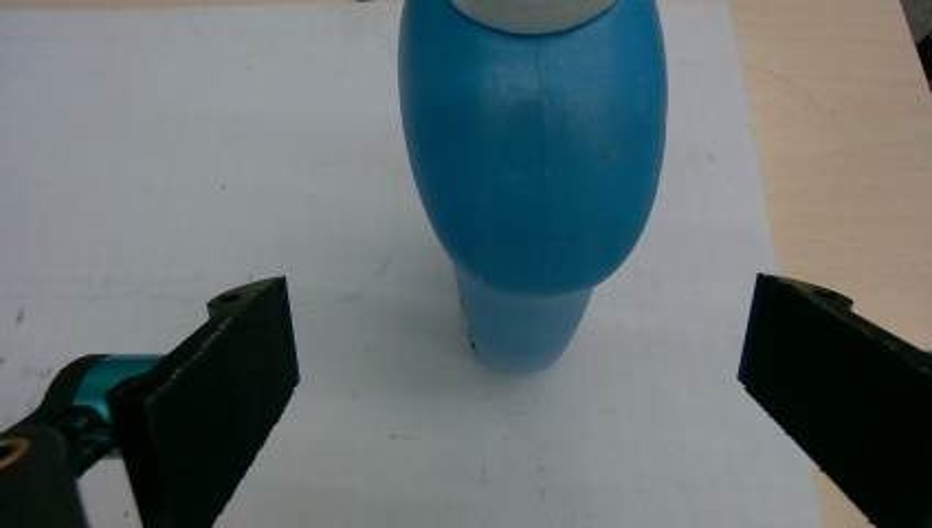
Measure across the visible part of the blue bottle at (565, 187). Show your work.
Real span ~ 4.4 cm
Endpoints: (418, 187), (656, 187)
Span in the image = 656 - 418 = 238 px
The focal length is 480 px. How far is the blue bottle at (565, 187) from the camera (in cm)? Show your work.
Distance from the camera = focal length * real span / span in the image = 480 * 4.4 / 238 = 8.9 cm
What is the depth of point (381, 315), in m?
0.240
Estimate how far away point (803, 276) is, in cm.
25.4
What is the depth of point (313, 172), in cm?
27.1
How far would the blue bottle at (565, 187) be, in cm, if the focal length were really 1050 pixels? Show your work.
Distance from the camera = focal length * real span / span in the image = 1050 * 4.4 / 238 = 19.4 cm
